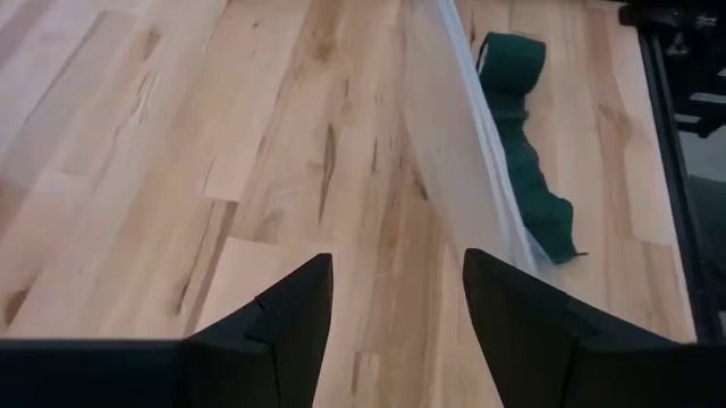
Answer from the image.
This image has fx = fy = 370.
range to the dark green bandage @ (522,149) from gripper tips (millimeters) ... 264
